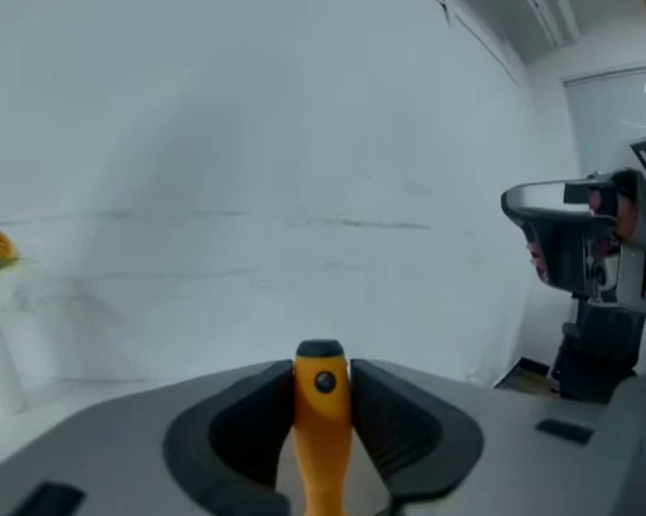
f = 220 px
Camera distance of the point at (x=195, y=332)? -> ~35.2 cm
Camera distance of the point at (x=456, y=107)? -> ~61.9 cm
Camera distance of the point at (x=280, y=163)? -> ~38.7 cm
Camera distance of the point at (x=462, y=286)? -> ~73.9 cm
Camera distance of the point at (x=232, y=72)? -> ~31.8 cm
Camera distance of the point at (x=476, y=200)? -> ~72.3 cm
